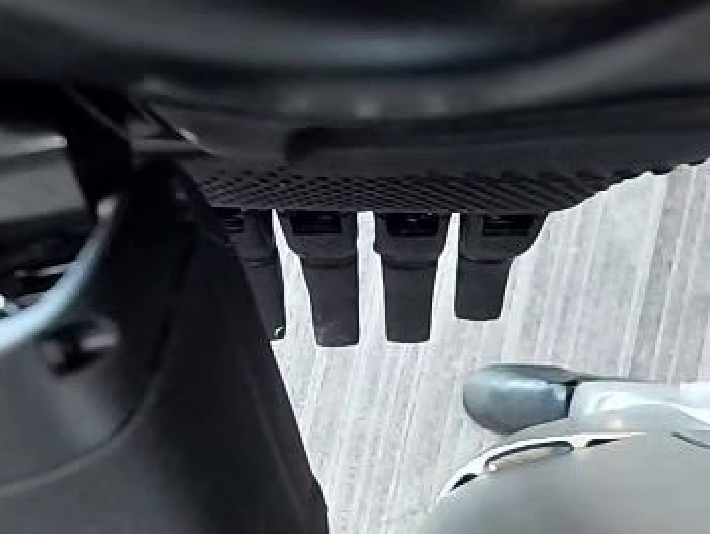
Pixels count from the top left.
- Is the surface at (337, 409) more remote from the camera than the surface at (15, 275)? Answer yes or no.
= Yes
- For this image, determine the depth of the surface at (514, 181). Measure in centimetres. Leave out the unit.
= 8.9
- If you measured from the camera, would the surface at (485, 116) or the surface at (538, 311) be closer?
= surface at (485, 116)
- Compute the depth of the surface at (305, 151) in camera coordinates. Measure in centimetres. Leave out the unit.
= 6.9
- What's the depth of the surface at (662, 480) in this frame? Measure in centimetres. Leave out the unit.
= 12.3
- If you stretched a string from the surface at (337, 409) straight to the surface at (15, 275), how long would it be? Measure in centimetres. Leave out the unit.
= 62.8
